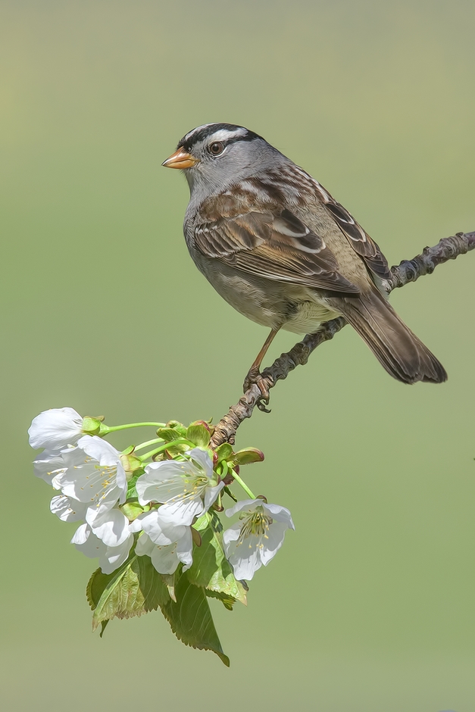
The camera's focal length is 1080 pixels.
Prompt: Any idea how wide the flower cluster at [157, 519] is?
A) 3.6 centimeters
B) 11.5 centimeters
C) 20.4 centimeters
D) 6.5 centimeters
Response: B

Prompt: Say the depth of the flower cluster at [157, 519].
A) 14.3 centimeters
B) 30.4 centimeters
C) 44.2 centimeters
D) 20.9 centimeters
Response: C

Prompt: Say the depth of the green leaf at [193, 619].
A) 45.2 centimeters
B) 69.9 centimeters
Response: A

